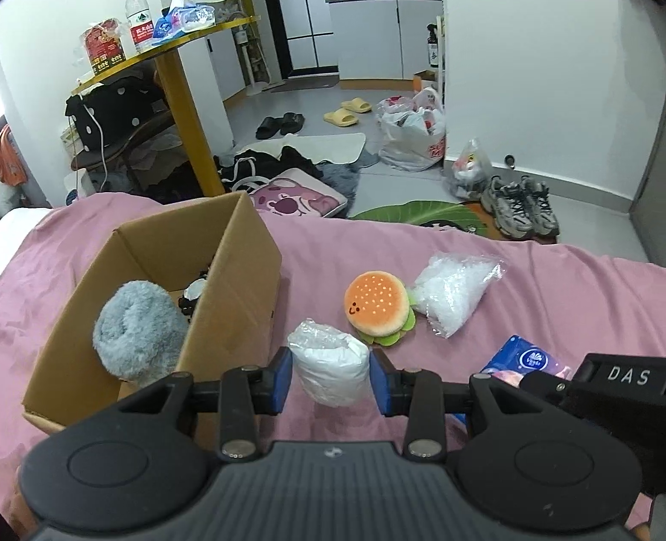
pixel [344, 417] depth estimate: 197 millimeters.
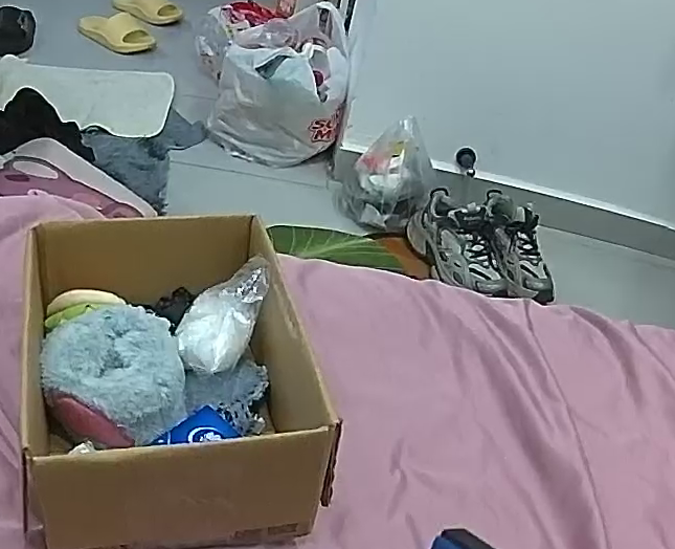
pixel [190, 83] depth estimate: 1789 millimeters.
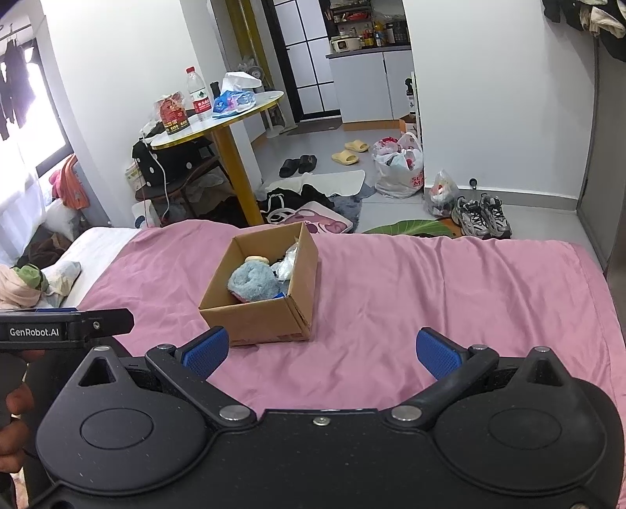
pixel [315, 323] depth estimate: 457 millimeters.
